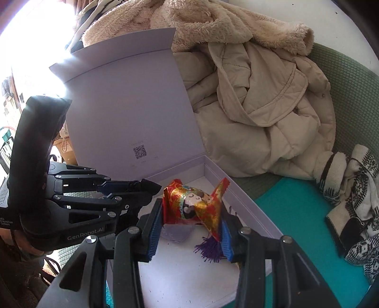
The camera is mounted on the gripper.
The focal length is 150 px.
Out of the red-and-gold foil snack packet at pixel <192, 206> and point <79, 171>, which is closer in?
The red-and-gold foil snack packet at pixel <192, 206>.

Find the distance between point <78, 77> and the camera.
0.174 metres.

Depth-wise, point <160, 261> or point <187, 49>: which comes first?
Point <160, 261>.

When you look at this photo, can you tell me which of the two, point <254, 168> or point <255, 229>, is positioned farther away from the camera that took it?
Point <254, 168>.

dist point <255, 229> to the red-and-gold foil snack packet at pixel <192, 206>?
0.157 metres.

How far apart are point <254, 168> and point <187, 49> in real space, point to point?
0.288 metres.

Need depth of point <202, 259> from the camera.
0.183 metres.

